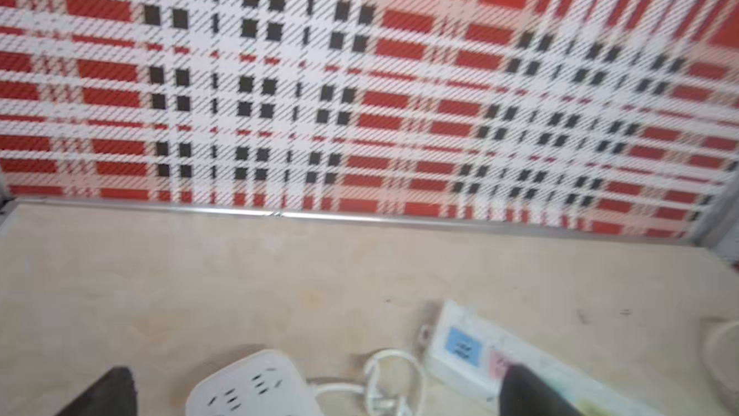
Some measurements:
range to the long power strip from gripper tips	34.8 centimetres
